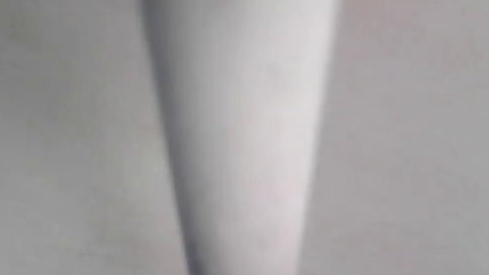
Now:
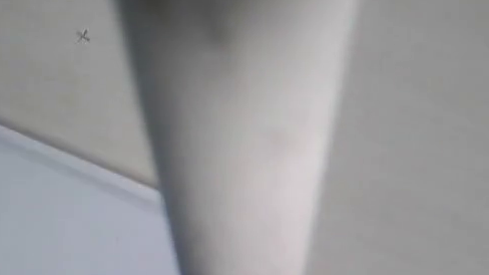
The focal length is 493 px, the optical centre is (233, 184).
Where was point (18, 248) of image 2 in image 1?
out of view
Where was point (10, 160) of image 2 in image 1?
out of view
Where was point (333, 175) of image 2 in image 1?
out of view
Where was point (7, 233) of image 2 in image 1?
out of view
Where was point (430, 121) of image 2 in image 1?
out of view
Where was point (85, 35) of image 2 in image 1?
out of view
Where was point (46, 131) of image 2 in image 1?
out of view
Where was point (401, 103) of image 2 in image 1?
out of view
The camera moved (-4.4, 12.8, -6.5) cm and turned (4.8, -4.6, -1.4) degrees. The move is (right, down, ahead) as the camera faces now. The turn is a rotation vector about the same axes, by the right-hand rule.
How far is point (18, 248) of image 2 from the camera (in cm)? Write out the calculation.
In image 1: out of view, so can't triangulate
Depth by eye ≈ 34.2 cm
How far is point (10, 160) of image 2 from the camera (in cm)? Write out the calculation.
In image 1: out of view, so can't triangulate
Depth by eye ≈ 33.3 cm
